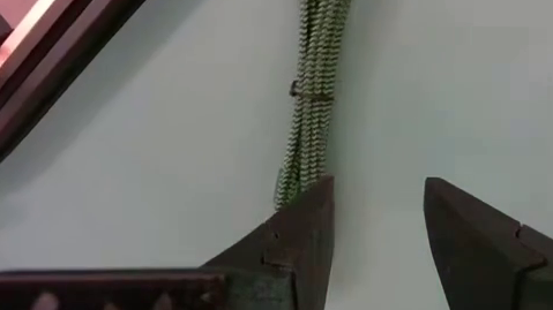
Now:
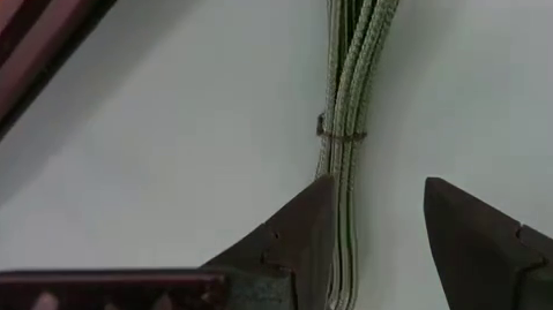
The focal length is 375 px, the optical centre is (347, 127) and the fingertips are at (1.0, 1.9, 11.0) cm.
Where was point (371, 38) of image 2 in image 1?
[334, 5]
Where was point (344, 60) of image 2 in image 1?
[312, 26]
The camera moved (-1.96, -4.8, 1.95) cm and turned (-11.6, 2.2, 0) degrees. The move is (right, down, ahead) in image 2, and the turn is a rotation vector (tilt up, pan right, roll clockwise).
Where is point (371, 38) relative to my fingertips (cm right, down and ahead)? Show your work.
Same point in image 1: (334, 5)
Lens distortion: small
Corrected for the turn = (334, 5) rotated by (11.6, -2.2, 0) degrees = (318, -87)
Shift in y = -87 - 38 = -125 px
Pixels from centre = -87 - 127 = -214 px
Depth = (focal length * move down - pixels from centre * move ahead) / shift = (375 * (-4.8) - (-214) * 1.95) / (-125) = (-1800 - (-417.3)) / (-125) = -1382.7 / (-125) = 11.1 cm
Right of the camera = (x - centre x) * depth / focal length = (371 - 347) * 11.1 / 375 = 0.7 cm
Down from the camera = (y - centre y) * depth / focal length = (38 - 127) * 11.1 / 375 = -2.6 cm
Offset = (right, down, depth) - fingertips = (0.7, -2.6, 11.1) - (1.0, 1.9, 11.0) = (-0.3, -4.5, 0.1) cm
Would closing now pinch that exact spot? no
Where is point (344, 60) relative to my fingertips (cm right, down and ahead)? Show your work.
Same point in image 1: (312, 26)
Lens distortion: small
Corrected for the turn = (312, 26) rotated by (11.6, -2.2, 0) degrees = (294, -62)
Shift in y = -62 - 60 = -122 px
Pixels from centre = -62 - 127 = -189 px
Depth = (focal length * move down - pixels from centre * move ahead) / shift = (375 * (-4.8) - (-189) * 1.95) / (-122) = (-1800 - (-368.55)) / (-122) = -1431.45 / (-122) = 11.7 cm
Right of the camera = (x - centre x) * depth / focal length = (344 - 347) * 11.7 / 375 = -0.1 cm
Down from the camera = (y - centre y) * depth / focal length = (60 - 127) * 11.7 / 375 = -2.1 cm
Offset = (right, down, depth) - fingertips = (-0.1, -2.1, 11.7) - (1.0, 1.9, 11.0) = (-1.1, -4.0, 0.7) cm
Would closing now pinch that exact spot? no
